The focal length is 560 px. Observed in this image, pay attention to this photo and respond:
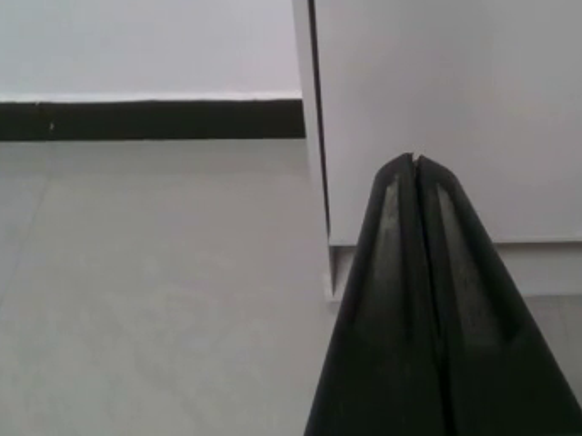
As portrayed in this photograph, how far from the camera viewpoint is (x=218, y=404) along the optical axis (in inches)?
25.51

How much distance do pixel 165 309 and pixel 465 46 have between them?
1.634 ft

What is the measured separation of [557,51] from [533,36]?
2.4 centimetres

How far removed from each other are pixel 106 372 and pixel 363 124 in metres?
0.445

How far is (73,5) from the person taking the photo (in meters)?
0.689

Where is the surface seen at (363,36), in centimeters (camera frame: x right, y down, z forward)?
(4.8, -12.1, 36.1)

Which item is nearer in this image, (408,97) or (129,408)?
(408,97)

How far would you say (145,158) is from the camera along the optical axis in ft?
2.733

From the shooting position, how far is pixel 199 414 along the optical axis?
2.111 ft

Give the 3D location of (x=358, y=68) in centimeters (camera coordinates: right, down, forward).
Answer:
(4.7, -10.5, 38.4)

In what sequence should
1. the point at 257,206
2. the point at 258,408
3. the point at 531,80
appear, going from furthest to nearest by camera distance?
the point at 257,206
the point at 258,408
the point at 531,80

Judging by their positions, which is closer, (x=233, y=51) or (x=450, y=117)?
(x=450, y=117)

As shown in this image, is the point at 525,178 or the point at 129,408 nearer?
the point at 525,178

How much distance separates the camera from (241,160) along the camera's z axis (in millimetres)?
817

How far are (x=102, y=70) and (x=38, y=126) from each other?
0.143 meters

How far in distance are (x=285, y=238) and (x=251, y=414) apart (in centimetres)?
22.6

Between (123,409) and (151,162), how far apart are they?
0.342 m

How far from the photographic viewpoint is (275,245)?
0.744m

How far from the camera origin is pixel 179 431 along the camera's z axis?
0.637 metres

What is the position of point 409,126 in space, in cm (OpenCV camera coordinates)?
(9.3, -7.3, 42.8)

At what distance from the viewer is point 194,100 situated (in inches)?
30.92

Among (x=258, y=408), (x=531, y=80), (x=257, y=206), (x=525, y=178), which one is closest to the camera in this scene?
(x=531, y=80)

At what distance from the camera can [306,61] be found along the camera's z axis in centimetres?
37.8
